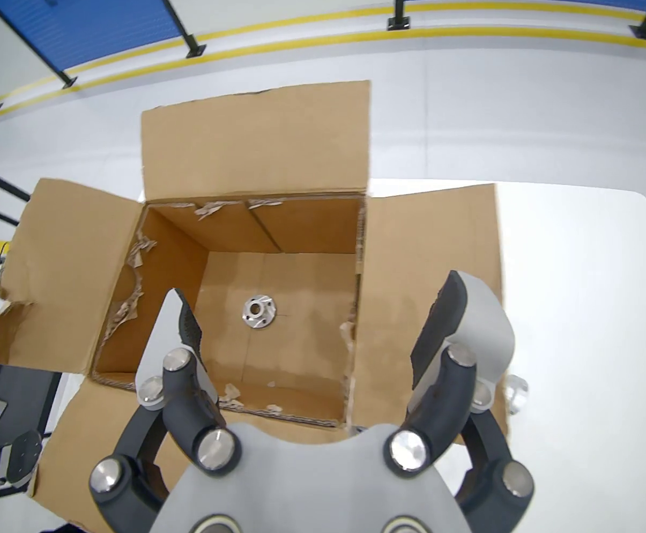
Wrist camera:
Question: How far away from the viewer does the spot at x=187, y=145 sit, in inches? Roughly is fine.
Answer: 13 in

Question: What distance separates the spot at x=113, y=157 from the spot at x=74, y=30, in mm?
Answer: 1104 mm

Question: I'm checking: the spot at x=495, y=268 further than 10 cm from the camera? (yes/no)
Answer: Yes

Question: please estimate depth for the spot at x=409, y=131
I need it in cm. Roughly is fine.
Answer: 126 cm

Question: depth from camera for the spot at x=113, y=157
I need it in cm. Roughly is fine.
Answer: 143 cm

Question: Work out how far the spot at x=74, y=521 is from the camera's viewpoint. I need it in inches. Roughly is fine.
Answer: 8 in

